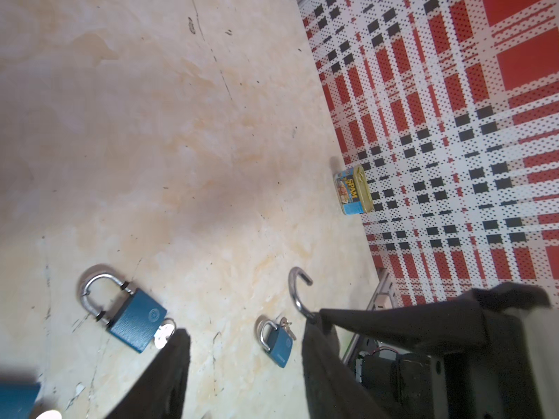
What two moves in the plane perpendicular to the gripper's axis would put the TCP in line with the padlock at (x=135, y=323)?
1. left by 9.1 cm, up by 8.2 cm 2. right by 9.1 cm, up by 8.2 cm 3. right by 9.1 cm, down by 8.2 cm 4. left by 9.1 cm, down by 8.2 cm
4. left by 9.1 cm, down by 8.2 cm
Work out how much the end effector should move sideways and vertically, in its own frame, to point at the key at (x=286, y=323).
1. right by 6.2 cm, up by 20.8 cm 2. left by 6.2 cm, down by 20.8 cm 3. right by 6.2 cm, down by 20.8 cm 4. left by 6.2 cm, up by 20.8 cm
3. right by 6.2 cm, down by 20.8 cm
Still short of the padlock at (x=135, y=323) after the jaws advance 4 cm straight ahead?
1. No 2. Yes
2. Yes
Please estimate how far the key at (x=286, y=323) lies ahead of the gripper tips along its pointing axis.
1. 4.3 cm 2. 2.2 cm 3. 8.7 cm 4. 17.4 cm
4. 17.4 cm
